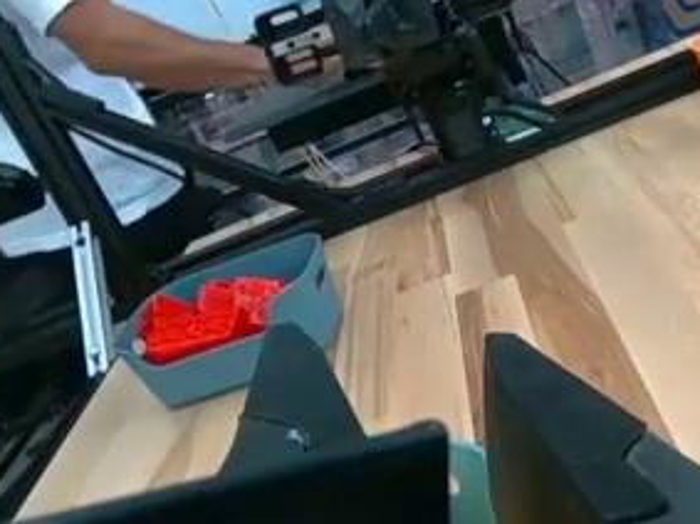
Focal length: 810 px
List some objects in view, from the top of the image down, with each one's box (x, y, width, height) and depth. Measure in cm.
- gray-blue plastic bin: [116, 235, 228, 173], 55.4 cm
- red plastic block: [235, 277, 52, 52], 57.2 cm
- red plastic block: [195, 282, 42, 29], 59.7 cm
- red plastic block: [139, 294, 56, 47], 61.0 cm
- red plastic block: [146, 309, 106, 57], 56.4 cm

